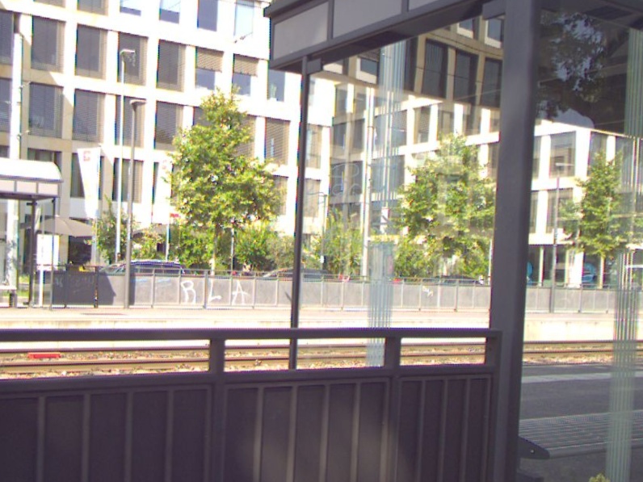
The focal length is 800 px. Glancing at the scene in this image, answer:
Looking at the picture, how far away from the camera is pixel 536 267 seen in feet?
196

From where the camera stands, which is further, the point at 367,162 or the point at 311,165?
the point at 311,165

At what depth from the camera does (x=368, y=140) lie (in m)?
3.85

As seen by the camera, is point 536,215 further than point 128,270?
Yes

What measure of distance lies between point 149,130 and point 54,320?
1504 inches

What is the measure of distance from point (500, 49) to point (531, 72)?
150 millimetres

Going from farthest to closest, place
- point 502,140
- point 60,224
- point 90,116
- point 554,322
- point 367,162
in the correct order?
point 90,116 > point 60,224 > point 554,322 > point 367,162 > point 502,140

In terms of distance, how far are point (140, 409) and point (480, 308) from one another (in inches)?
125

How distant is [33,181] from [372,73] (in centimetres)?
1258

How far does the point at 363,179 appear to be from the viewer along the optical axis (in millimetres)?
3900

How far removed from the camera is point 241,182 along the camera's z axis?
102ft

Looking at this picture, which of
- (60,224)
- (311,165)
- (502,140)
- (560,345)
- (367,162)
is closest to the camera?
(502,140)

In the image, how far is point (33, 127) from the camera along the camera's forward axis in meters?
45.1

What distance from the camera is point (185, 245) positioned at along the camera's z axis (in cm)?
3951

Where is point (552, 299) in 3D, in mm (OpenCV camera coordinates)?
(7405, 1895, 27347)

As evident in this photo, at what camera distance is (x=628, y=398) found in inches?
305

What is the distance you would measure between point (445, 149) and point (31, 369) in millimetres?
32118

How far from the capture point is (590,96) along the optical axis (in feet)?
21.1

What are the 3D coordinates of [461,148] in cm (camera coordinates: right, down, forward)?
(659, -422, 4030)

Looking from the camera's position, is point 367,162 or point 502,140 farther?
point 367,162

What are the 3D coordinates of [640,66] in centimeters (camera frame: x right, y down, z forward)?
(133, -70, 367)

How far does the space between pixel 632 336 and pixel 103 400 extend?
18.0 metres

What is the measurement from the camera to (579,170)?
5755cm
